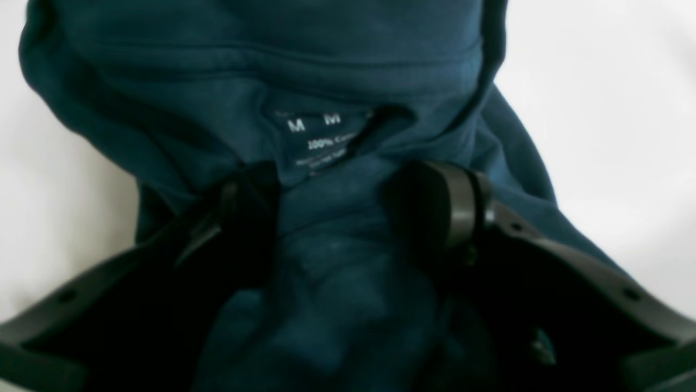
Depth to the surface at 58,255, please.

101 mm.

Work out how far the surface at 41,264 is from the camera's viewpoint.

100 mm.

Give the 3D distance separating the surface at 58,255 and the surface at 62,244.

4 mm.

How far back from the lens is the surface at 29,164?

106 mm.

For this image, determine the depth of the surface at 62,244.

102 mm.

